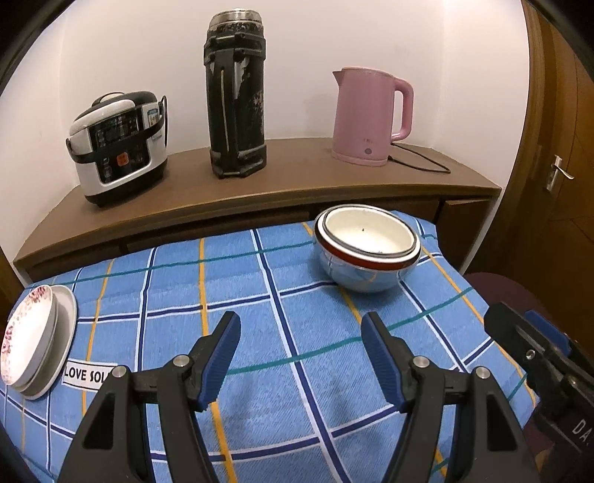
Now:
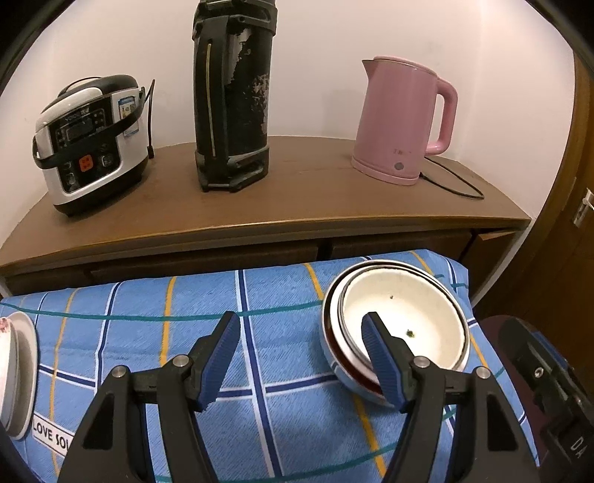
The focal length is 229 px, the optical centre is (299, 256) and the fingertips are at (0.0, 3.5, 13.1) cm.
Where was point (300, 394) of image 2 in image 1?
[305, 295]
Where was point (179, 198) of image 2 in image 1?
[200, 185]
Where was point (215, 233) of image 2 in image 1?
[233, 202]
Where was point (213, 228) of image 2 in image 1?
[231, 198]
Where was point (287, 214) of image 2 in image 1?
[284, 188]
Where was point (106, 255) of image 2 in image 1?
[141, 227]
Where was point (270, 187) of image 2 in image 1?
[269, 174]
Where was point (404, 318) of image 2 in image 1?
[374, 243]
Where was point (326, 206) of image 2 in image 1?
[312, 181]
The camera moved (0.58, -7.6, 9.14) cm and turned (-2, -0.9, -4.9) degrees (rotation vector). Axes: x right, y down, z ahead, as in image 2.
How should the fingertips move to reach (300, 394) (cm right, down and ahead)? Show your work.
Same point in image 1: (305, 295)
Lens distortion: too large to triangulate
Depth ≈ 16.0 cm
Right of the camera ≈ 0.1 cm
Down from the camera ≈ 11.1 cm
From the fingertips = (right, down, depth) - fingertips = (0.1, 11.1, 16.0) - (0.0, 3.5, 13.1) = (0.1, 7.6, 2.9) cm
Would the fingertips close on that exact spot? no
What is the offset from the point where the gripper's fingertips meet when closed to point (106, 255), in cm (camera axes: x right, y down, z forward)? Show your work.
Same point in image 1: (141, 227)
Lens distortion: too large to triangulate
Depth ≈ 20.8 cm
Right of the camera ≈ -23.8 cm
Down from the camera ≈ -0.1 cm
From the fingertips = (right, down, depth) - fingertips = (-23.8, -0.1, 20.8) - (0.0, 3.5, 13.1) = (-23.8, -3.6, 7.7) cm
Would the fingertips close on that exact spot? no
